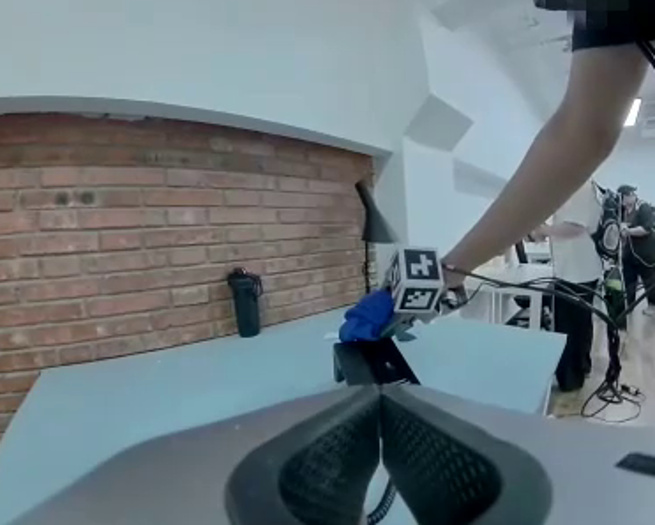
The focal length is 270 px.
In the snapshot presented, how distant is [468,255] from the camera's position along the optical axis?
39.1 cm

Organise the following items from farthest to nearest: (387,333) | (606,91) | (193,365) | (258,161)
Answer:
(258,161), (193,365), (387,333), (606,91)

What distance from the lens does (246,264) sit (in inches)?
35.05

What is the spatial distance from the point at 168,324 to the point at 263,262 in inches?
14.10

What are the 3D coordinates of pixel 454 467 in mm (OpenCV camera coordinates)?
(35, 61, 61)

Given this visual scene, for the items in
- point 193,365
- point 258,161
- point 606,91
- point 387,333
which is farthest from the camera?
point 258,161

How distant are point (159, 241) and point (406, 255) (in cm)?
70.5

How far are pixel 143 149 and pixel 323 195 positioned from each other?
0.642 metres

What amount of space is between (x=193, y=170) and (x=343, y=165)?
591mm

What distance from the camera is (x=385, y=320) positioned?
457 mm

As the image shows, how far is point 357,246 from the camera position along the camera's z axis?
116.9cm

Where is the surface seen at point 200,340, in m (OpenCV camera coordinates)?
(-0.400, 0.239, 0.803)

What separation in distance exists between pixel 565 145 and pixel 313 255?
0.881 meters

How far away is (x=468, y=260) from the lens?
0.393m

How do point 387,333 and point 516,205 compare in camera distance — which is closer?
point 516,205

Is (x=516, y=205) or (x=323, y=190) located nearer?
(x=516, y=205)

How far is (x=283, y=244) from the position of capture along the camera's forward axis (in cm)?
96.6

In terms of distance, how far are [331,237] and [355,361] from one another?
69.2 centimetres

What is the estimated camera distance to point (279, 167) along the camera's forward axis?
36.79 inches

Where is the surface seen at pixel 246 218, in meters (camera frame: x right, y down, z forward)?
(-0.272, -0.145, 0.885)

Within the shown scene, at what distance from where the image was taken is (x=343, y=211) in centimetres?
111.9

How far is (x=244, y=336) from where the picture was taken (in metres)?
0.840
